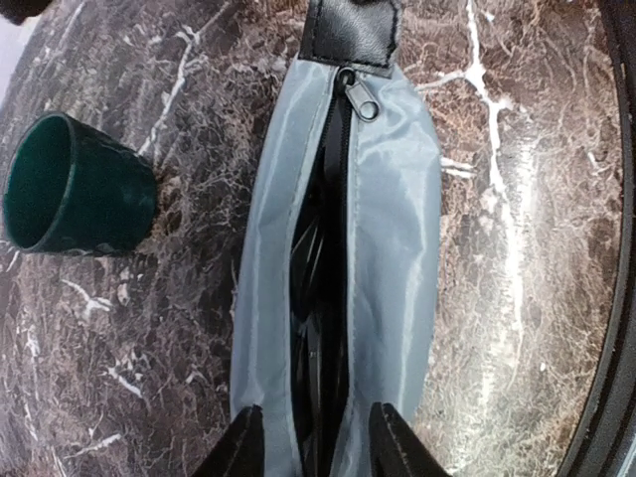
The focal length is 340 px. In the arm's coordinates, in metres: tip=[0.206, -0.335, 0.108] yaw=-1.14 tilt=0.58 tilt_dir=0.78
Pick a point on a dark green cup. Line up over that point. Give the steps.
Dark green cup: pixel (80, 193)
Spot straight below the gripper: (322, 413)
Offset right in the picture ≈ -0.132 m
Offset up in the picture ≈ 0.088 m
Picture right, in the arm's axes = (cos(yaw), sin(yaw)) = (cos(-1.14), sin(-1.14)) = (0.418, -0.909)
Picture up, in the arm's axes = (-sin(yaw), cos(yaw)) = (0.909, 0.418)
Move = offset right · picture right + offset up · picture up = -0.132 · (0.418, -0.909) + 0.088 · (0.909, 0.418) = (0.025, 0.157) m
New position = tip + move = (0.206, -0.335) + (0.025, 0.157) = (0.231, -0.178) m
Distance to move = √(0.025² + 0.157²) = 0.159 m
Lined up to begin with (within 0.02 m)? 0.159 ≥ 0.02, so no
